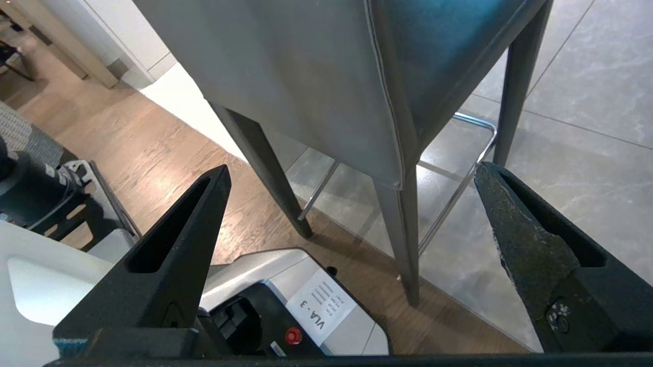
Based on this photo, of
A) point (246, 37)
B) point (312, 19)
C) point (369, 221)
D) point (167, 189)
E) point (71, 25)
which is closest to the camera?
point (312, 19)

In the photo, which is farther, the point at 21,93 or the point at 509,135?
the point at 21,93

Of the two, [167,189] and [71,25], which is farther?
[71,25]

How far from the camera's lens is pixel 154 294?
0.227 feet

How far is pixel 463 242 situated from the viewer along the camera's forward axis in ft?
2.73

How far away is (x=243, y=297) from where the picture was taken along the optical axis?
2.227 ft

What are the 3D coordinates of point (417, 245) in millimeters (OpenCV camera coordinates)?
(148, 103, 549)

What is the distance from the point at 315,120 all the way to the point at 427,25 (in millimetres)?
225

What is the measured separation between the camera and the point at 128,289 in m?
0.07

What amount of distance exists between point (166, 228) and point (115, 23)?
195.0 centimetres

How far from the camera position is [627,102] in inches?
35.91

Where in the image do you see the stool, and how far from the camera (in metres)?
(327, 77), 0.277 metres

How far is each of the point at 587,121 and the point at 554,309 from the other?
110.4 cm

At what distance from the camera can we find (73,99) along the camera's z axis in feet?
6.28

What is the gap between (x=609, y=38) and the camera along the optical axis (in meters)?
1.03

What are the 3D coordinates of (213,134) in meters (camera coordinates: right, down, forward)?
(-0.473, -0.202, 1.336)

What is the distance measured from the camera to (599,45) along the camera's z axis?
1032 mm

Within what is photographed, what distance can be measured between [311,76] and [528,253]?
9.57 inches
